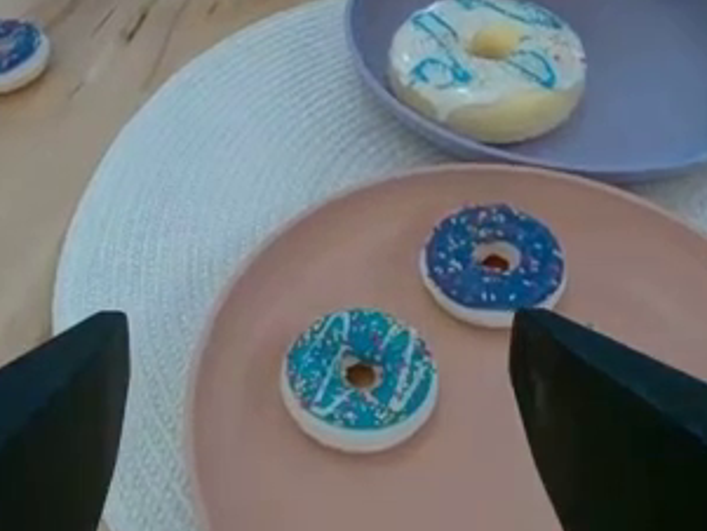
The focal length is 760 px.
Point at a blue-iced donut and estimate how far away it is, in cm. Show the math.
Position in the image: (358, 363)
Opposite edges: (283, 380), (435, 380)
Span in pixels = 435 - 283 = 152 px
Physical span ~ 4.7 cm
Distance from the camera = focal length * physical span / span in pixels = 760 * 4.7 / 152 = 23.5 cm
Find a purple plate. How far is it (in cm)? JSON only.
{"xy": [687, 31], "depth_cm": 36.6}
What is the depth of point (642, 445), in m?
0.08
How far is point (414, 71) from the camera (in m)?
0.32
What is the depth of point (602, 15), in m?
0.38
